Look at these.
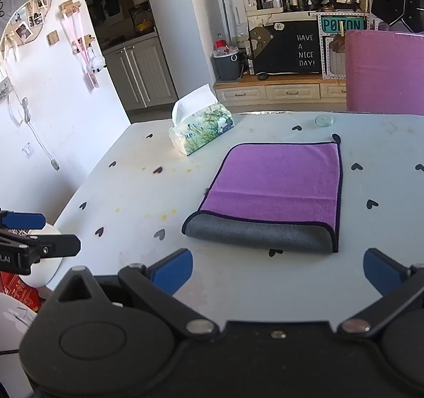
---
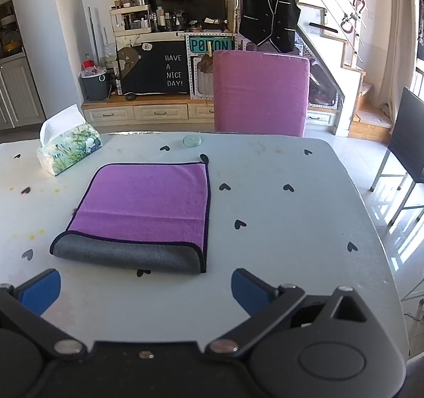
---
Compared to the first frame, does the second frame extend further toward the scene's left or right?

right

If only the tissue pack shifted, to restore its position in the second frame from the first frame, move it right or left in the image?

left

